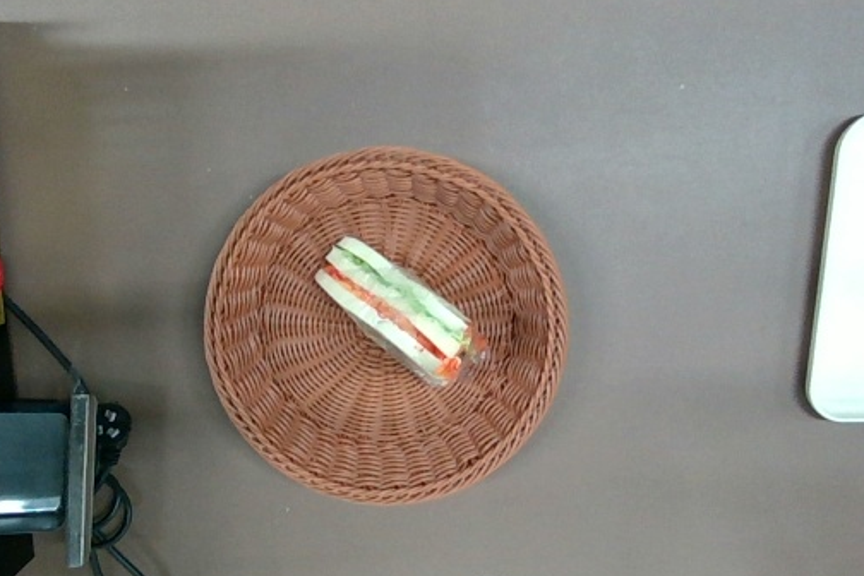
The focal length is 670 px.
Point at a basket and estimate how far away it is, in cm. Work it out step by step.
Location: (335, 414)
Endpoints: (206, 325), (566, 325)
Span in pixels = 566 - 206 = 360 px
True span: about 29.1 cm
Distance = focal length * true span / span in pixels = 670 * 29.1 / 360 = 54.2 cm
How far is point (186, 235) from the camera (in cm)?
57.8
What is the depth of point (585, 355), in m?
0.588
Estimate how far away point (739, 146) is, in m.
0.554
